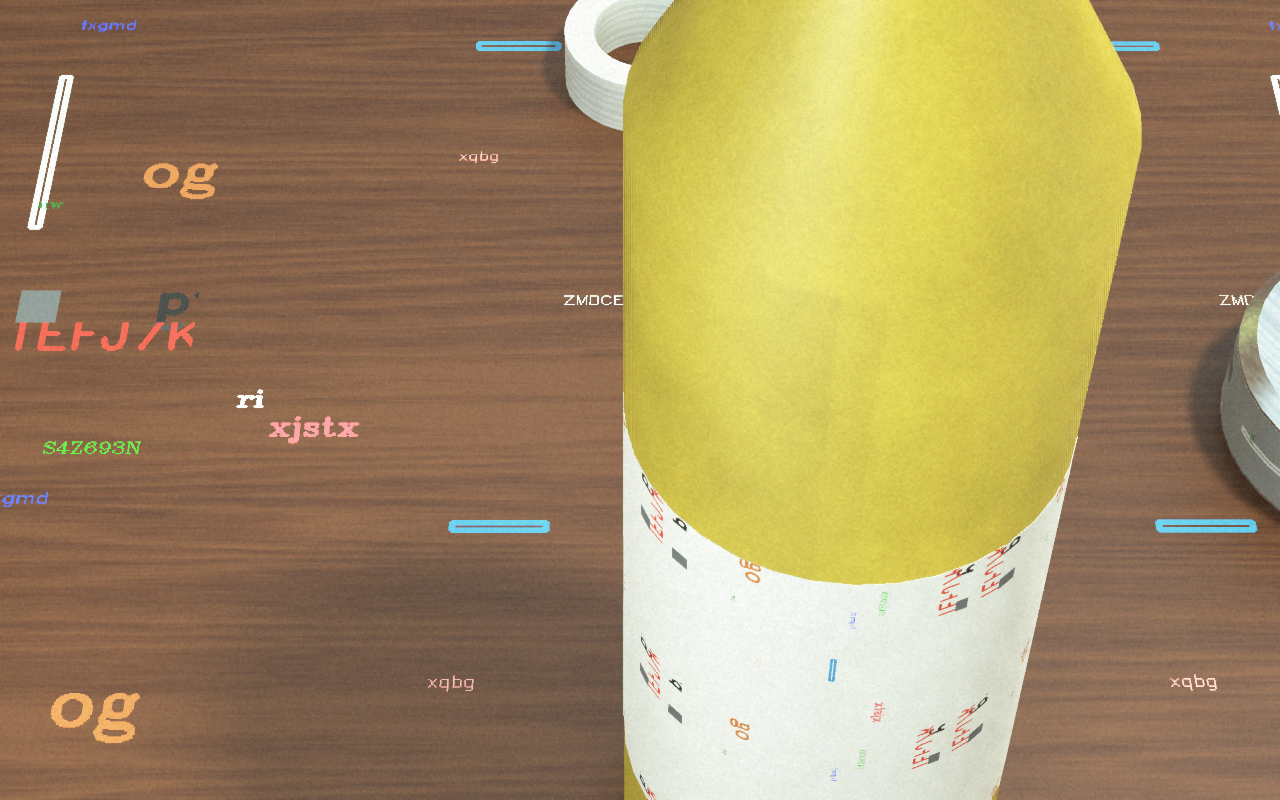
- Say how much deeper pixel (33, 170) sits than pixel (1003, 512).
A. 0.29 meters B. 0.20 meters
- A. 0.29 meters
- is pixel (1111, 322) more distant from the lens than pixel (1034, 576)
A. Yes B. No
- A. Yes
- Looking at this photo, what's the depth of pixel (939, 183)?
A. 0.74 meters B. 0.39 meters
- B. 0.39 meters
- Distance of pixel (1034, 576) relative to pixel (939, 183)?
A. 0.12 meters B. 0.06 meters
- A. 0.12 meters
